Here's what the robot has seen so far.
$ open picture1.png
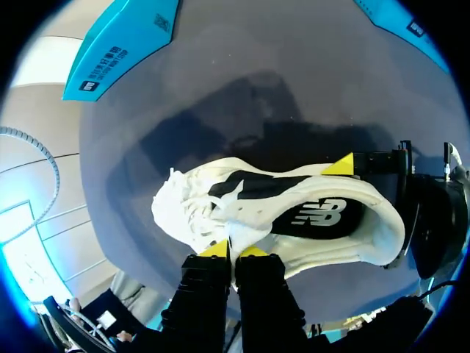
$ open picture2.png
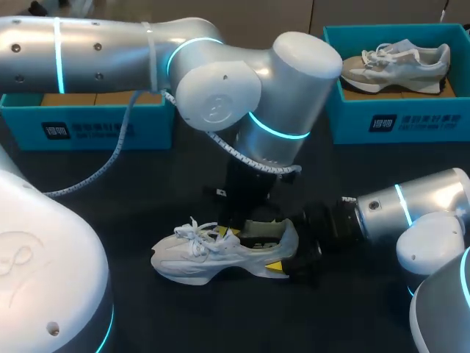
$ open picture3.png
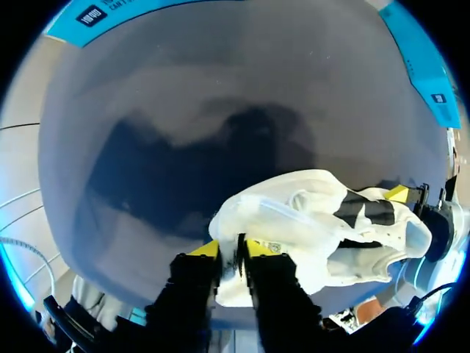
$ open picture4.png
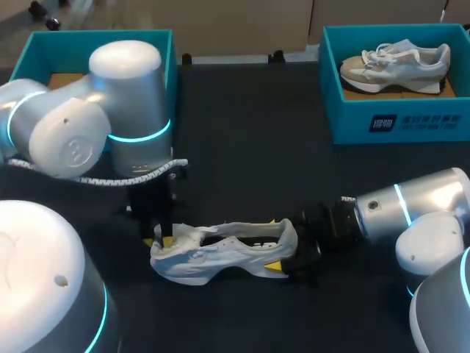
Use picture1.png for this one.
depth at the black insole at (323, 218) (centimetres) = 14.1
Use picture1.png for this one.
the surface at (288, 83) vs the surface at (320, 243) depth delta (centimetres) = 2.8
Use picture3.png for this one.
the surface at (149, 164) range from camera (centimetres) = 16.1
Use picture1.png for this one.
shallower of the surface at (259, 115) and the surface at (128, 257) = surface at (259, 115)
